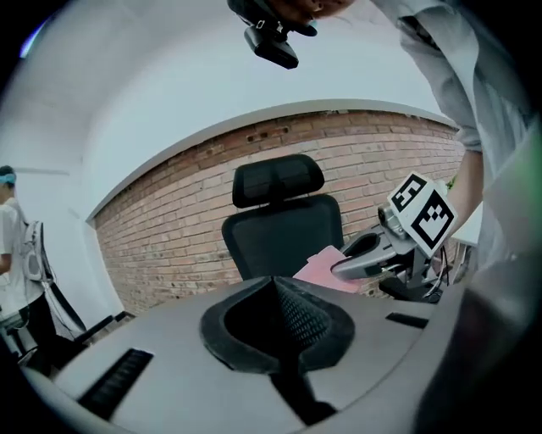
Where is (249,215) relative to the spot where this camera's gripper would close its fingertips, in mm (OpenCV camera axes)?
(-91, -45, 471)

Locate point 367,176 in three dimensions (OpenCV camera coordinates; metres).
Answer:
(0.631, -0.234, 0.660)

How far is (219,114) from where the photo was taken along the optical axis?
1.698ft

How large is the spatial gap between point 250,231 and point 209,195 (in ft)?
1.22

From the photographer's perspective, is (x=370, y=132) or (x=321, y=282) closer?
(x=321, y=282)

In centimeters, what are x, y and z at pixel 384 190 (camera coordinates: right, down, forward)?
(77.1, -15.7, 66.0)

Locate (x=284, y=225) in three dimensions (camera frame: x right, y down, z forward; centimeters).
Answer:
(8.1, 5.1, 57.7)

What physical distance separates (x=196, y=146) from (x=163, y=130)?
8.94 inches

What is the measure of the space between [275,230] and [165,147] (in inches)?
30.02

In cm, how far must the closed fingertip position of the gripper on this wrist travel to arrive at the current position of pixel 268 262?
47.7

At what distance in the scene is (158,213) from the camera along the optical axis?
30.17 inches

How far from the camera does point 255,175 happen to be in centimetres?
49.2

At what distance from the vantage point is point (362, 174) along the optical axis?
66.1 cm

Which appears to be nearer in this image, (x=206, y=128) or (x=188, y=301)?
(x=188, y=301)

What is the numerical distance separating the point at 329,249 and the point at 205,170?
77.0 cm

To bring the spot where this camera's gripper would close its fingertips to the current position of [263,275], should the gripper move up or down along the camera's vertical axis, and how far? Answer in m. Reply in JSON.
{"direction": "down", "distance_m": 0.231}

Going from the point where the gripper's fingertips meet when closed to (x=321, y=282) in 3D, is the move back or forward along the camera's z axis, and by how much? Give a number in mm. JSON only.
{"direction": "forward", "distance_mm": 70}

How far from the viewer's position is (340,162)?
2.170 ft

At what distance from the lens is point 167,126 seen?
21.21 inches

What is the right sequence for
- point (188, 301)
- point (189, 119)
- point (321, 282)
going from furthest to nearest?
point (189, 119)
point (321, 282)
point (188, 301)

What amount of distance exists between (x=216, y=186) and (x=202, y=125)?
1.145 ft

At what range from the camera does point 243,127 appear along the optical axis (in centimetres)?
65.8

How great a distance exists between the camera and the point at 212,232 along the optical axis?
0.76m

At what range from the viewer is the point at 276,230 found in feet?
1.88

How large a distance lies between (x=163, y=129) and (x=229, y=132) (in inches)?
16.36

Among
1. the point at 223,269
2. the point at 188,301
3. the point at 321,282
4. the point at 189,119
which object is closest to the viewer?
the point at 188,301
